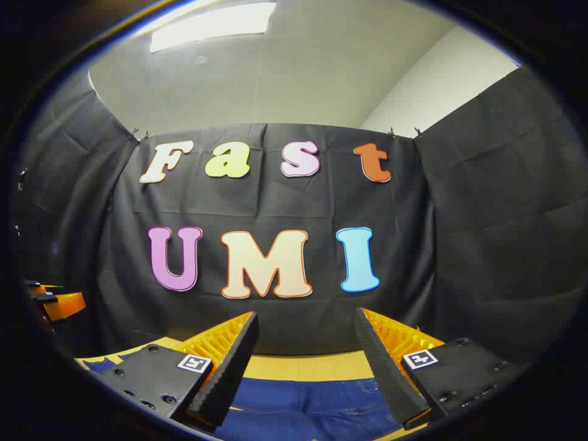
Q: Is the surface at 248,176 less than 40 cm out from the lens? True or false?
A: False
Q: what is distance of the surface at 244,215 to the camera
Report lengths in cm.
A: 79.3 cm
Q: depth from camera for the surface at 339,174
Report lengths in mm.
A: 866 mm
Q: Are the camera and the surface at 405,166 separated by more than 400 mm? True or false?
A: True
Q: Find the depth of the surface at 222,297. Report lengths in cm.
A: 71.9 cm
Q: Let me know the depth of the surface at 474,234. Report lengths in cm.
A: 57.8 cm
